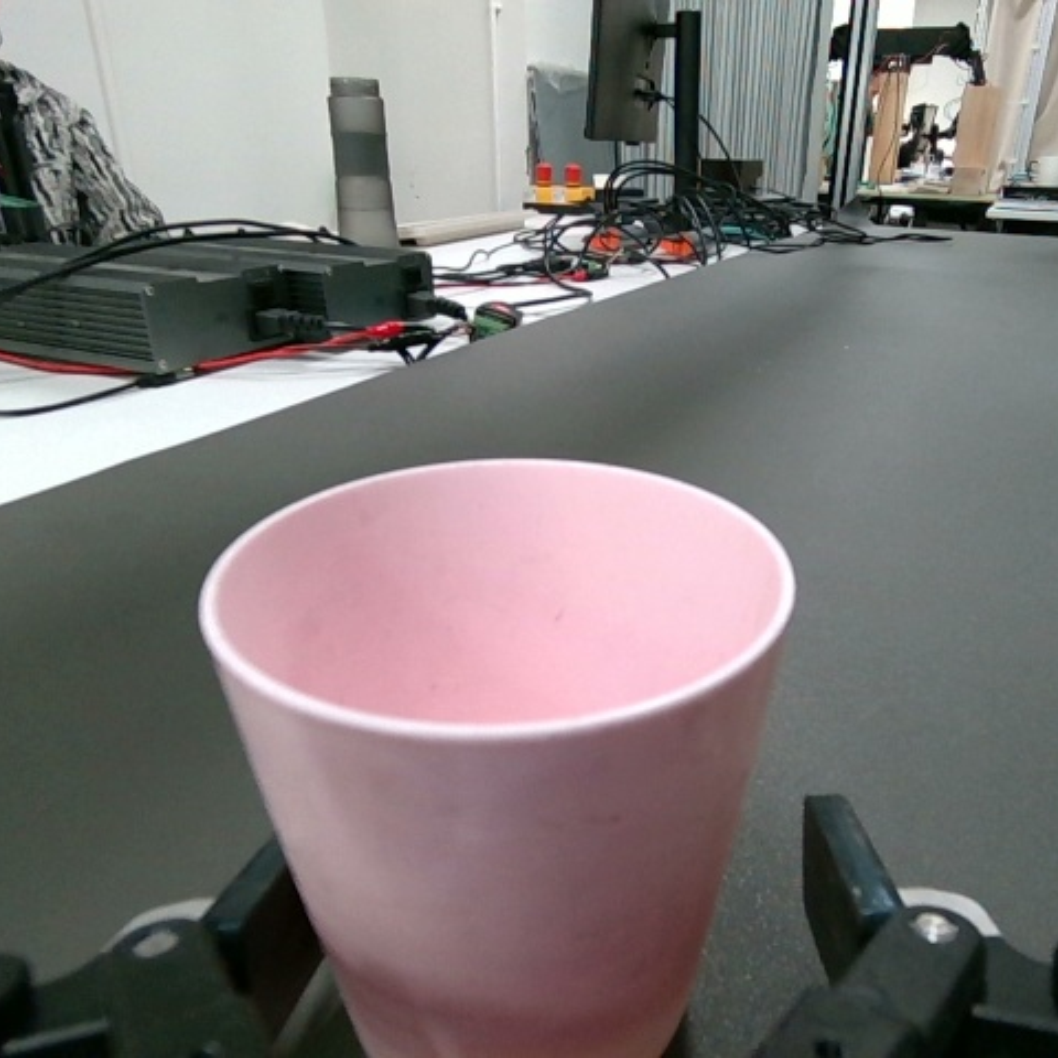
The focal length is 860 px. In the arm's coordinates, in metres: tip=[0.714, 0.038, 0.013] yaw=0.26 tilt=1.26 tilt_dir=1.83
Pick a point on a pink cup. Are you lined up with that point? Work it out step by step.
Pink cup: pixel (497, 671)
Going straight down, the gripper lands at: (579, 861)
Gap right in the picture ≈ -0.014 m
Gap up in the picture ≈ 0.005 m
Picture right, in the arm's axes = (cos(yaw), sin(yaw)) = (cos(0.26), sin(0.26)) = (0.966, 0.257)
Picture up, in the arm's axes = (-sin(yaw), cos(yaw)) = (-0.257, 0.966)
Move = gap right · picture right + gap up · picture up = -0.014 · (0.966, 0.257) + 0.005 · (-0.257, 0.966) = (-0.015, 0.001) m
Goal = tip + move = (0.714, 0.038) + (-0.015, 0.001) = (0.699, 0.039) m
Distance to move = √((-0.015)² + 0.001²) = 0.015 m
Lined up (within 0.02 m)? 0.015 < 0.02, so yes
